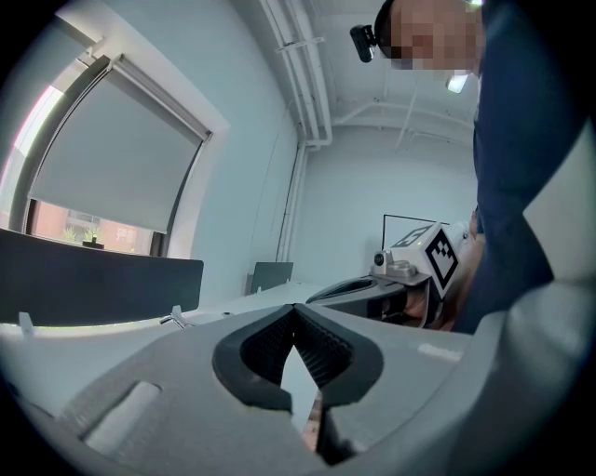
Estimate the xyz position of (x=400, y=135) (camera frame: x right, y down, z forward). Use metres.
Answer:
(1.521, -1.498, 1.515)

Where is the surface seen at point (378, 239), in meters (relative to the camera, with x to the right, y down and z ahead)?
(1.064, 0.034, 1.692)

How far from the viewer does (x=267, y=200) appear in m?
1.251

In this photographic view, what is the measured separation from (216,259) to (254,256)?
41.2 centimetres

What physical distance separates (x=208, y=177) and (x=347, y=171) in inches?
74.73

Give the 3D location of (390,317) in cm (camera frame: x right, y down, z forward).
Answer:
(9.8, 8.5, 11.9)

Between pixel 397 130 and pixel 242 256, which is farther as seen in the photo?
pixel 397 130

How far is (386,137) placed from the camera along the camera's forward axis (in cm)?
189.9

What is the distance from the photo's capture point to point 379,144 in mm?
1901

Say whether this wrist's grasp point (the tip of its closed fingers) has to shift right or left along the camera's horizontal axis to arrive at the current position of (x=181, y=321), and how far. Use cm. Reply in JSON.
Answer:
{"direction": "left", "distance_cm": 15.9}

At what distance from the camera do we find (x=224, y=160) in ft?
2.302

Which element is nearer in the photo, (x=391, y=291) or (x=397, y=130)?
(x=391, y=291)

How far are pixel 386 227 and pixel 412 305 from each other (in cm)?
161.5

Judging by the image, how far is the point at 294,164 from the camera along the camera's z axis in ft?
5.807

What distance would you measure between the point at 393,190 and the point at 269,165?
1735 mm

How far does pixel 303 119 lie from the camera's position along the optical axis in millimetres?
1508

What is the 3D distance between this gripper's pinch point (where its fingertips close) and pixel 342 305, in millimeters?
35

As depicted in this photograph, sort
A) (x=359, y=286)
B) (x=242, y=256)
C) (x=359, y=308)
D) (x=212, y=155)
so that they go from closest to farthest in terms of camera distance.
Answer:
(x=359, y=308) → (x=359, y=286) → (x=212, y=155) → (x=242, y=256)

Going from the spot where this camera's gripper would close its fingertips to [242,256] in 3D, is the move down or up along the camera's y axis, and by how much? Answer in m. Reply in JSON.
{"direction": "down", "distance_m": 0.088}

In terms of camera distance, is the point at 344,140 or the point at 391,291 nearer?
the point at 391,291

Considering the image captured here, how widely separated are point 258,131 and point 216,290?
3.918 feet

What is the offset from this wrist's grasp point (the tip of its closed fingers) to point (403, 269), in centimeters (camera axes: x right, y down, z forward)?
(11.6, -1.6, 2.9)

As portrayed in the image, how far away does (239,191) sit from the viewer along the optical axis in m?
0.877

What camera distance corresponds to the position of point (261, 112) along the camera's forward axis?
917 mm

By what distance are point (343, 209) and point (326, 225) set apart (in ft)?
1.056

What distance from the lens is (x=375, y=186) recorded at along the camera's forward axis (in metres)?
1.807

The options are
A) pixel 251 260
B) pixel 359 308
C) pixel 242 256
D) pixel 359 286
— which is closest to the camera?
pixel 359 308
